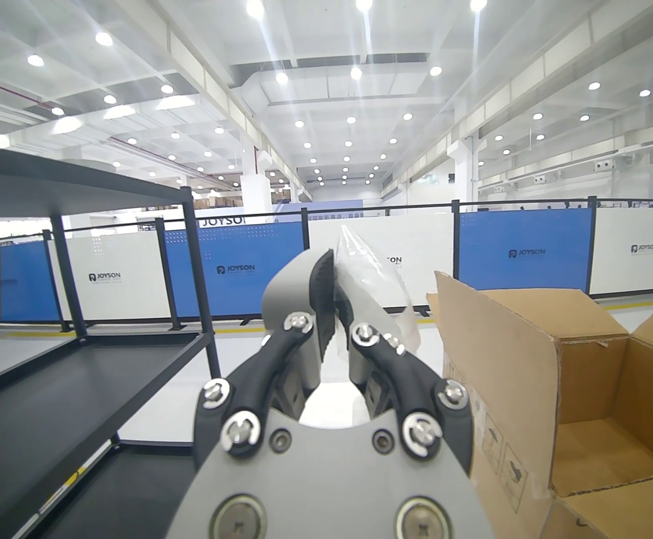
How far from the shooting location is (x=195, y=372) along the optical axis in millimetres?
1731

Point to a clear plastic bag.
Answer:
(368, 276)

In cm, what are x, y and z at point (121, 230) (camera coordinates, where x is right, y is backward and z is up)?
(-216.3, -239.3, 39.4)

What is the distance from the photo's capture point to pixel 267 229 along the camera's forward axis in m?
2.382

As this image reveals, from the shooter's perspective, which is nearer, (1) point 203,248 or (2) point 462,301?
(2) point 462,301

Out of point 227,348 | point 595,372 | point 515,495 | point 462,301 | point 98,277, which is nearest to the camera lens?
point 515,495

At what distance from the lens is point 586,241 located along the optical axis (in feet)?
7.594

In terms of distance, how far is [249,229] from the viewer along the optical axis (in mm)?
2386

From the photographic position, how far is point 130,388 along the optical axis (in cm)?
38.8

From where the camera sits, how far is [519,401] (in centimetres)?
18.1

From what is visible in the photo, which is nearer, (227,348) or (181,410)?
(181,410)

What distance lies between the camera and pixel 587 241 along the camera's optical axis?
231.4 centimetres

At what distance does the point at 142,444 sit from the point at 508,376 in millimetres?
943

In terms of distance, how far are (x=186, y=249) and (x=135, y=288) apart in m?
0.724

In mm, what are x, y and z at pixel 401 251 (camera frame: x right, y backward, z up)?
(670, -2398, 178)

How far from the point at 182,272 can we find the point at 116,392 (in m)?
2.397

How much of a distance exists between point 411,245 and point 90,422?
2.395 meters

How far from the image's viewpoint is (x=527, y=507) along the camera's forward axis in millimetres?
169
